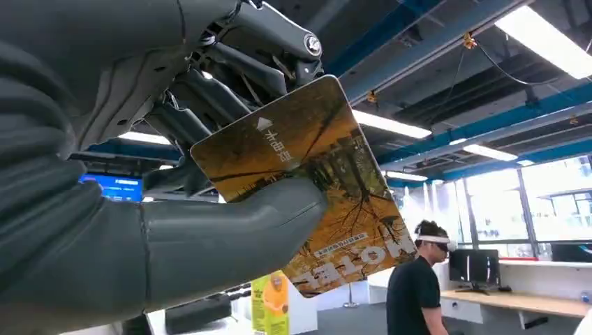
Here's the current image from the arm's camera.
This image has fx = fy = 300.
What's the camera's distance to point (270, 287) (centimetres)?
50.0 cm

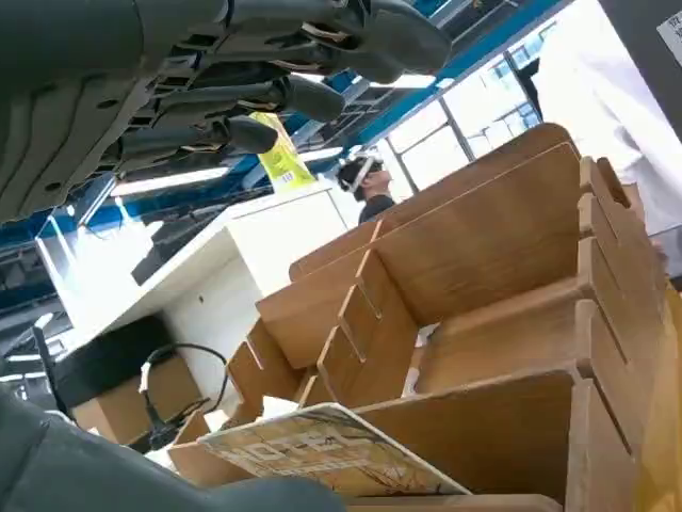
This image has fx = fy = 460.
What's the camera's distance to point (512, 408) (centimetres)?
11.0 cm

